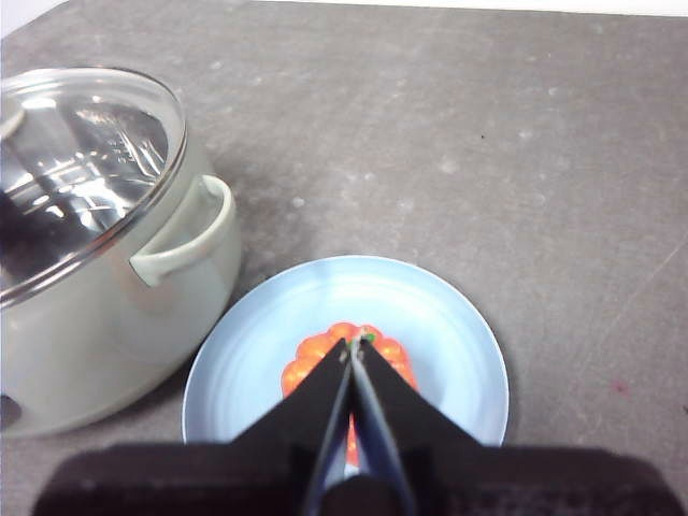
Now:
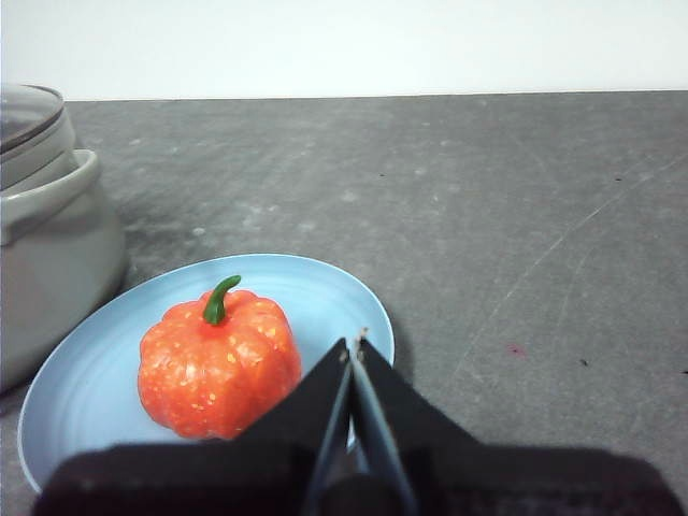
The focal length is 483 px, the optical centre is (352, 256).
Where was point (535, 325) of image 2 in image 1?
[642, 360]
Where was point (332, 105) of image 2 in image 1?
[423, 20]
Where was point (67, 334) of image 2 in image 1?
[205, 337]
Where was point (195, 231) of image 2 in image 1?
[294, 202]
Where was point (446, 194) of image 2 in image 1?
[554, 171]
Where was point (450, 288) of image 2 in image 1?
[557, 304]
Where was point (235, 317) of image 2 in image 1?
hidden
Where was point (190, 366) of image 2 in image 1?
hidden
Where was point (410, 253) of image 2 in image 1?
[514, 252]
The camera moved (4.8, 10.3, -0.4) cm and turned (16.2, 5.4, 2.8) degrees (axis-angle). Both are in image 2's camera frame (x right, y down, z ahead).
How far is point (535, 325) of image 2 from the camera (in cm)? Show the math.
Match in image 1: (642, 360)
Lens distortion: small
Corrected for the turn = (642, 360) rotated by (-16.2, -5.4, -2.8) degrees = (617, 492)
Shift in y = 492 - 325 = 167 px
Pixels from centre = 492 - 256 = 236 px
Depth = (focal length × move down - pixels from centre × move ahead) / shift = (483 × 10.3 - 236 × (-0.4)) / 167 = (4974.9 - (-94.4)) / 167 = 5069.3 / 167 = 30.4 cm
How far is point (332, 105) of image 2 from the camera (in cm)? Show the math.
Match in image 1: (423, 20)
Lens distortion: small
Corrected for the turn = (423, 20) rotated by (-16.2, -5.4, -2.8) degrees = (365, 172)
Shift in y = 172 - 105 = 67 px
Pixels from centre = 172 - 256 = -84 px
Depth = (focal length × move down - pixels from centre × move ahead) / shift = (483 × 10.3 - (-84) × (-0.4)) / 67 = (4974.9 - 33.6) / 67 = 4941.3 / 67 = 73.8 cm
